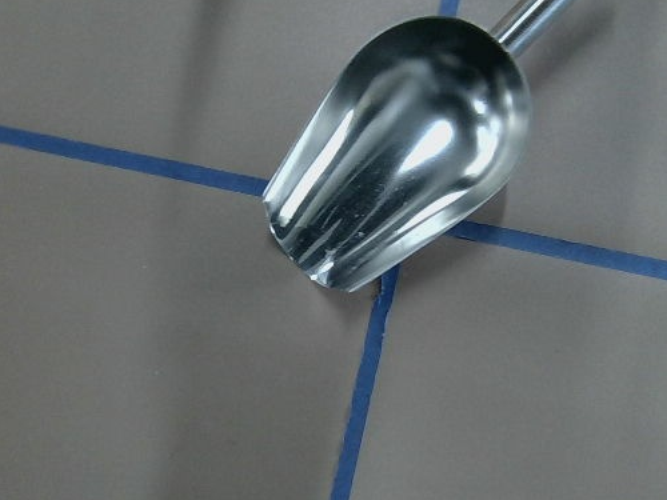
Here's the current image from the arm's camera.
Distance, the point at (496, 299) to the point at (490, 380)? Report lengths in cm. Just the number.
4.3
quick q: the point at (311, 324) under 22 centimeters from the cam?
No
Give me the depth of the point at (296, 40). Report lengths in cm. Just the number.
34.9
